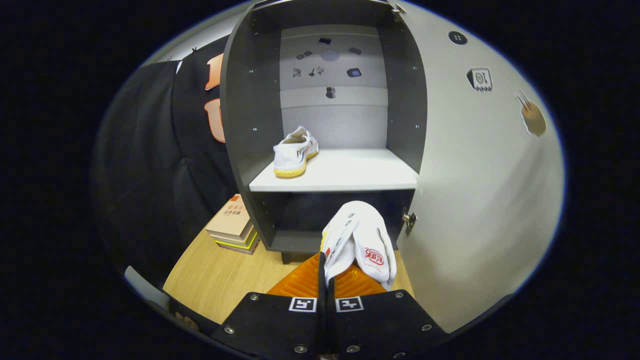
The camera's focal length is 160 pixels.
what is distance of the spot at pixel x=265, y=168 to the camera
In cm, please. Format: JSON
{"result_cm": 36.8}

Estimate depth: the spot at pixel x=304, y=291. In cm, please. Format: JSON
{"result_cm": 8.2}

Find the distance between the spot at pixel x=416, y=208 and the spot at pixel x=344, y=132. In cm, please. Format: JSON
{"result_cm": 35.9}

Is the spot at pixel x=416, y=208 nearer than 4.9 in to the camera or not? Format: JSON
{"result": false}

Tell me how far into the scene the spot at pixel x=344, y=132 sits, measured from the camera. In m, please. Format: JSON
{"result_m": 0.506}

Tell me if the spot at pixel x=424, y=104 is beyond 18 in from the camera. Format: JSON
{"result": false}

